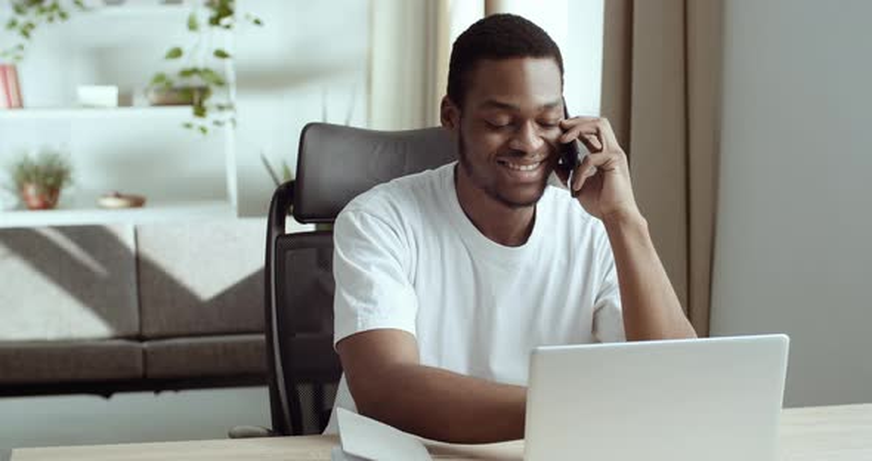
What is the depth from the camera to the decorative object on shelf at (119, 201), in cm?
424.6
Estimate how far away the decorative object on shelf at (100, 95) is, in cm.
419.9
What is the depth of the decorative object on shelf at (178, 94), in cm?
430.5
